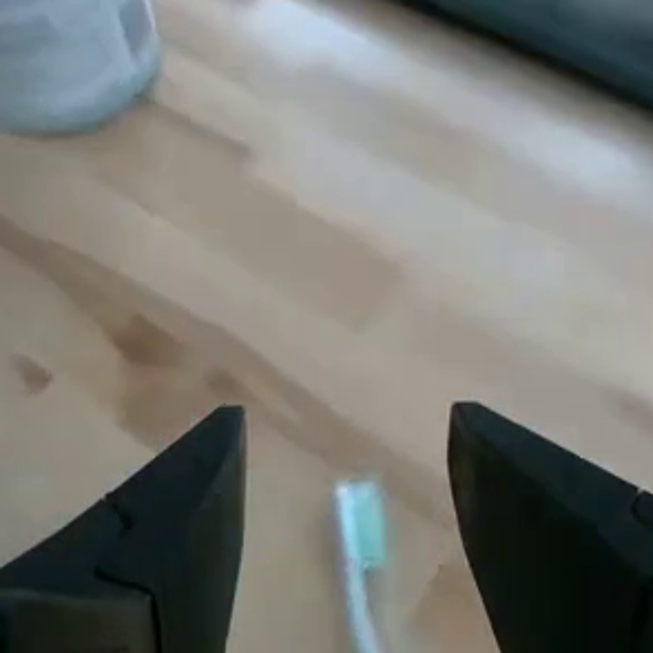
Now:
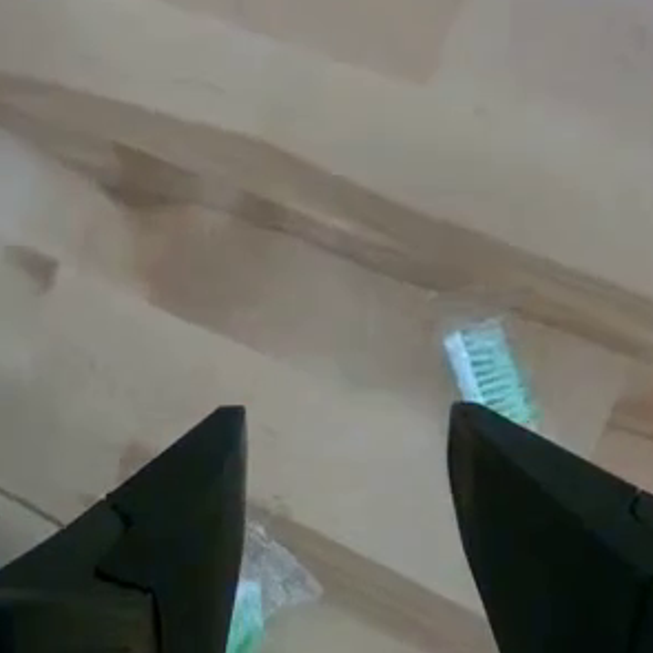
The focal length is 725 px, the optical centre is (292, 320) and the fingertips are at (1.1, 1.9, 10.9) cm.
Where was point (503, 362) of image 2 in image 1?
[374, 514]
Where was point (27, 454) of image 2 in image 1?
out of view
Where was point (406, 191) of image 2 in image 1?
[326, 393]
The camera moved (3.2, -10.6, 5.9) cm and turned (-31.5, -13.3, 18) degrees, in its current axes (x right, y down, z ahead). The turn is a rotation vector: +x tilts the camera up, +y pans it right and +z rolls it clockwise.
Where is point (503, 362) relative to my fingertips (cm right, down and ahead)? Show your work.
In image 1: (374, 514)
Lens distortion: small
Without the rotation = (374, 514) rotated by (31.5, 13.3, -18) degrees = (552, 41)
Parallax in y = 41 - 362 = -321 px
Pixels from centre = 41 - 320 = -279 px
Depth = (focal length · move down - pixels from centre · move ahead) / parallax = (725 · (-10.6) - (-279) · 5.9) / (-321) = (-7685 - (-1646.1)) / (-321) = -6038.9 / (-321) = 18.8 cm
Right of the camera = (x - centre x) · depth / focal length = (503 - 292) · 18.8 / 725 = 5.5 cm
Down from the camera = (y - centre y) · depth / focal length = (362 - 320) · 18.8 / 725 = 1.1 cm
From the fingertips = (right, down, depth) - fingertips = (5.5, 1.1, 18.8) - (1.1, 1.9, 10.9) = (4.4, -0.8, 7.9) cm
Between the fingers? no
